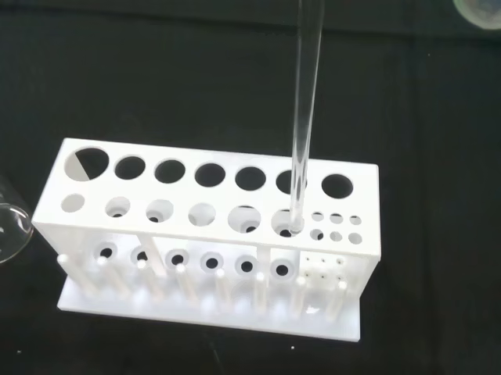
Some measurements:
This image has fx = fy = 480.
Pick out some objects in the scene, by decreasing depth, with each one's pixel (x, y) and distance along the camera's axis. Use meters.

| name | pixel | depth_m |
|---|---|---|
| clear glass beaker | [16, 224] | 0.393 |
| white test tube rack | [167, 233] | 0.314 |

